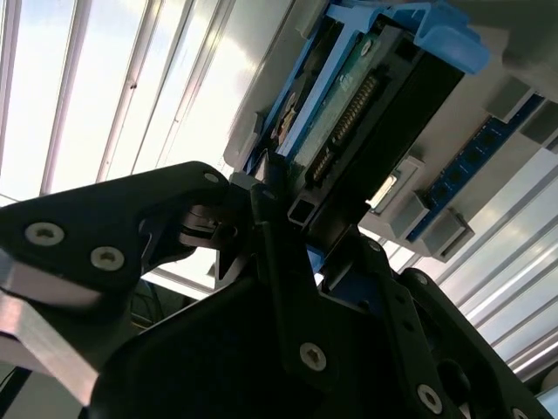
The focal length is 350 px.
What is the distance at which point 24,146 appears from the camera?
269 millimetres

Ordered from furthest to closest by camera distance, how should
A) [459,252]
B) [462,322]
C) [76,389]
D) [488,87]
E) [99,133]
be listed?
[459,252] → [99,133] → [488,87] → [462,322] → [76,389]

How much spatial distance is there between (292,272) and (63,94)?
0.25m

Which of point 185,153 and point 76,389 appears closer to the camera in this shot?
point 76,389

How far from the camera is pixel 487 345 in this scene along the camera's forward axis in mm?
102

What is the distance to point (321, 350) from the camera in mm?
69

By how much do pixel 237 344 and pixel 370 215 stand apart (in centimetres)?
23.1

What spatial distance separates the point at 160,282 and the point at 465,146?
0.29 meters

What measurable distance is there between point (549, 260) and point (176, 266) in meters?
0.35

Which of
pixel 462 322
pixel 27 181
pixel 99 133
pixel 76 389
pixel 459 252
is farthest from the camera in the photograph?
pixel 459 252

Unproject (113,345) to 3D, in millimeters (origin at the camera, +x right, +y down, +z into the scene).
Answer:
(-32, 27, 66)

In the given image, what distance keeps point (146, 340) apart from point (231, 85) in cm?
21.1

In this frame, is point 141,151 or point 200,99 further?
point 141,151

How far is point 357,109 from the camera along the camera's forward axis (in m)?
0.10

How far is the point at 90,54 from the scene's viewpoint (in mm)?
233

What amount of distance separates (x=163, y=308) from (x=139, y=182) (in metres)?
1.46

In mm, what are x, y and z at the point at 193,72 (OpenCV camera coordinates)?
(-59, -93, 239)

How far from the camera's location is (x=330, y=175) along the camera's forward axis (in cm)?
11.1

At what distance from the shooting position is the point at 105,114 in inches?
10.04

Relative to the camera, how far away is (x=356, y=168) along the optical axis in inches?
4.15

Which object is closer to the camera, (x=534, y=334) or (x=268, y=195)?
(x=268, y=195)

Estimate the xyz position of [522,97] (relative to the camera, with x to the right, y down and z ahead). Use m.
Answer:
(0.155, -0.069, 0.215)

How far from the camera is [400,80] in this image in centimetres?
9.2
